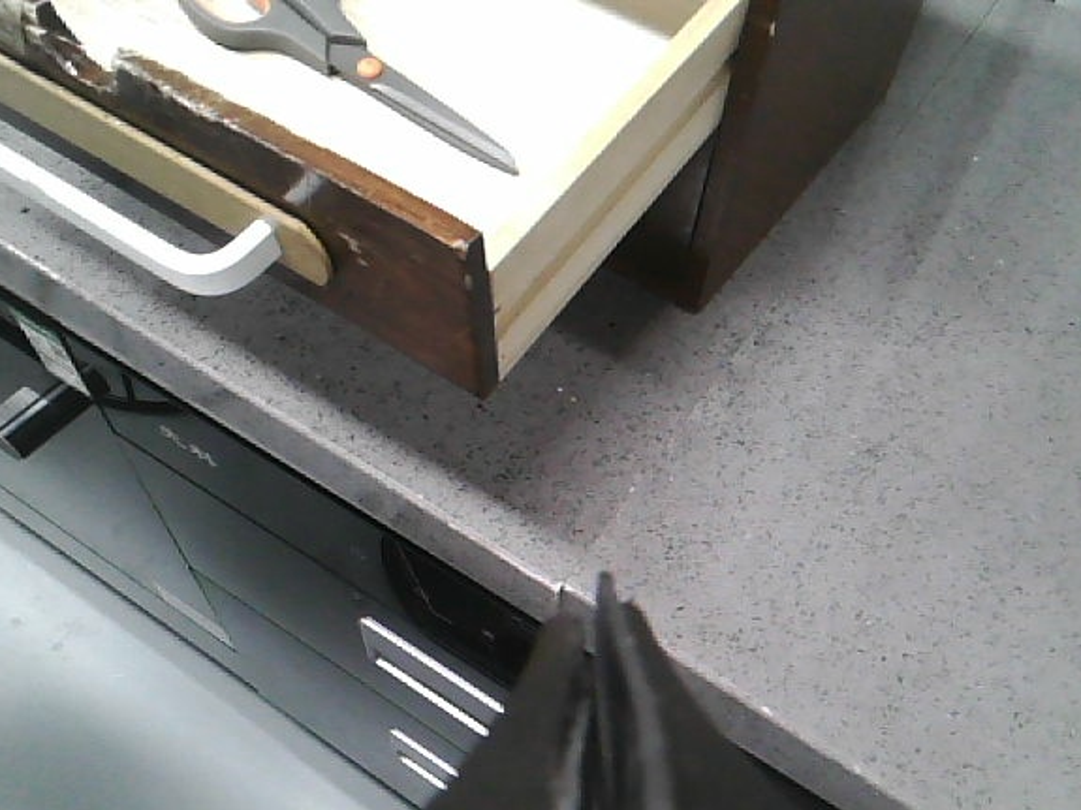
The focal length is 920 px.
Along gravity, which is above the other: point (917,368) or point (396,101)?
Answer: Point (396,101).
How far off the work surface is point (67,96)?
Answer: 14.7 centimeters.
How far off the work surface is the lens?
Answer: 35.3 centimeters.
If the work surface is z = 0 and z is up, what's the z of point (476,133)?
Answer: 11.6 centimeters.
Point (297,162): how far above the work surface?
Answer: 17.3 centimeters.
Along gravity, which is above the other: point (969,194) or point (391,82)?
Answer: Point (391,82).
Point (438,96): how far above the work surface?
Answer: 11.3 centimeters.
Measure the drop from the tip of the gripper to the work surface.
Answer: 24.0 centimeters.
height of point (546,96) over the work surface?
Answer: 11.5 centimeters.
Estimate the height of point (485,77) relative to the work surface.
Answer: 11.5 centimeters.
